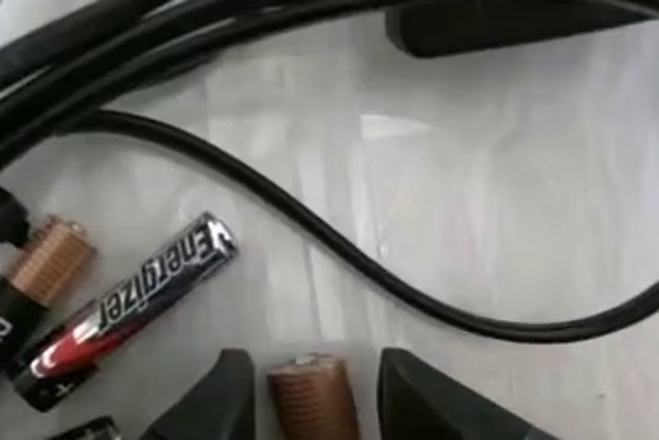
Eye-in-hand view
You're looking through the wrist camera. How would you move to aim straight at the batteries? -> left 4.1 cm, up 1.5 cm
